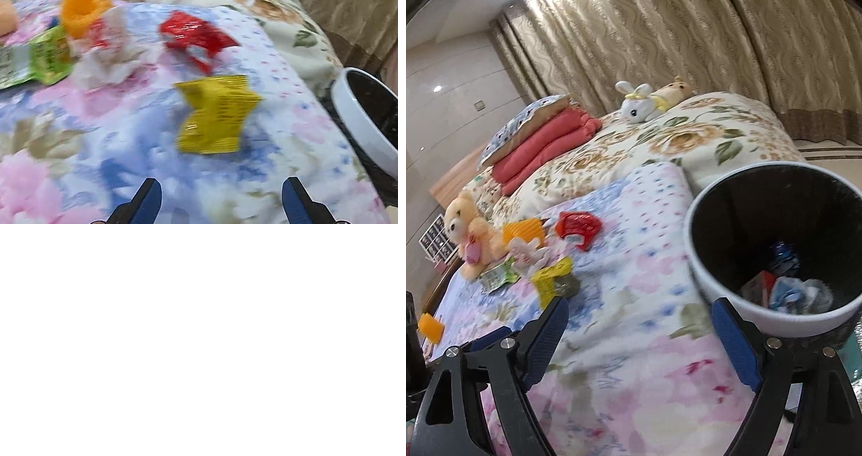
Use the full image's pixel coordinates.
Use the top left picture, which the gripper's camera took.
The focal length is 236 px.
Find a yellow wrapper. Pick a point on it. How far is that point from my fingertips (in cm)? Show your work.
Where the fingertips would meet: pixel (218, 182), depth ≈ 13.1 cm
Yellow wrapper: pixel (218, 115), depth ≈ 16.6 cm
Ahead = object depth − fingertip depth = 16.6 − 13.1 = 3.5 cm
Right of the fingertips ≈ -0.1 cm
Down from the fingertips ≈ -3.9 cm
Total distance = √(ahead² + right² + down²) = √(3.5² + (-0.1)² + (-3.9)²) = 5.2 cm
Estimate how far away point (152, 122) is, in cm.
18.7
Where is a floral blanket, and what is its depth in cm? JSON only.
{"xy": [117, 137], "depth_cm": 16.7}
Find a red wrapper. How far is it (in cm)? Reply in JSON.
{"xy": [193, 39], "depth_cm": 23.5}
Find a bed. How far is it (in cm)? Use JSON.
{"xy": [40, 176], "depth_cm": 12.4}
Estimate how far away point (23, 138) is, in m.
0.136
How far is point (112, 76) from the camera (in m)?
0.193
